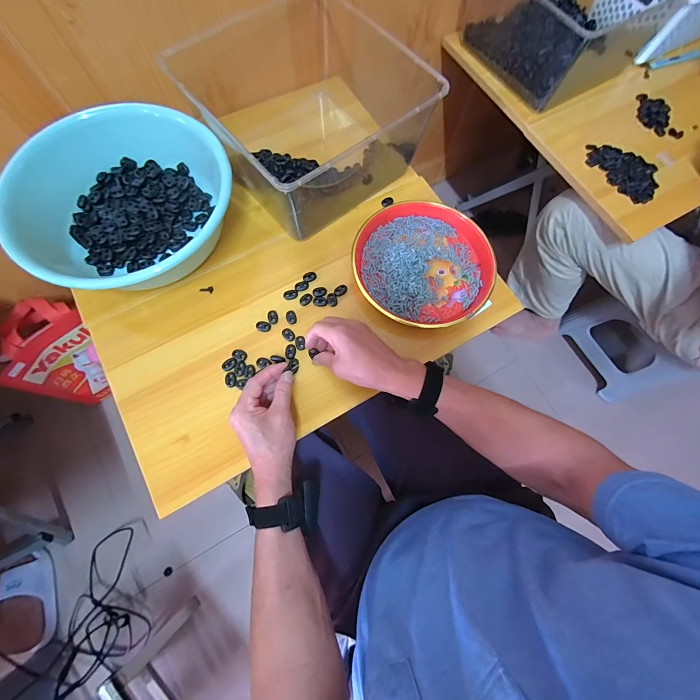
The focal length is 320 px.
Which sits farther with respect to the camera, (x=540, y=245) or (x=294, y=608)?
(x=540, y=245)

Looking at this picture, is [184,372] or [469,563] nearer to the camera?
[469,563]

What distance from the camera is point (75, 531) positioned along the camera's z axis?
789 millimetres

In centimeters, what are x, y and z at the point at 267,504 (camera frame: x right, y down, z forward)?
(-9.1, 17.0, 35.5)

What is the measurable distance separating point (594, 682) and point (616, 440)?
1.234 meters

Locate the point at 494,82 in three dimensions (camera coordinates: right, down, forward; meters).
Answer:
(0.282, -0.522, 0.628)

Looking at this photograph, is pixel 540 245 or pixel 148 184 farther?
pixel 540 245

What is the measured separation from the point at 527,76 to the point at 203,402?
2.567 feet

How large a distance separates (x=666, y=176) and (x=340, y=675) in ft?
3.044

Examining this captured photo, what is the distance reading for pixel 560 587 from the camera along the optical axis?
0.235 metres

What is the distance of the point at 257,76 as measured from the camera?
0.553 metres

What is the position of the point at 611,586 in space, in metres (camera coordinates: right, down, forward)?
(0.178, 0.161, 0.219)

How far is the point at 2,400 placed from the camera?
2.546 ft

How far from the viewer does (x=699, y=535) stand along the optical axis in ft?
0.702

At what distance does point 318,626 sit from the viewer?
1.033 feet

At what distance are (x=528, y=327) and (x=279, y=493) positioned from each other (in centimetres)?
86.2

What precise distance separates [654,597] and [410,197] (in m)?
0.566

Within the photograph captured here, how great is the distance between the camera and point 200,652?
0.713 m

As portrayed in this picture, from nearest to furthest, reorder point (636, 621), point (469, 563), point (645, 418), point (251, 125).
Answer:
point (636, 621) < point (469, 563) < point (251, 125) < point (645, 418)

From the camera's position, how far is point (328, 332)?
1.343 feet

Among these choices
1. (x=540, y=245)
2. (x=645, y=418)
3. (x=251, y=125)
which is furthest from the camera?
(x=645, y=418)

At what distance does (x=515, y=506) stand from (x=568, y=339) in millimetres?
739

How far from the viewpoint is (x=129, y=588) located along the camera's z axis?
73.6 cm
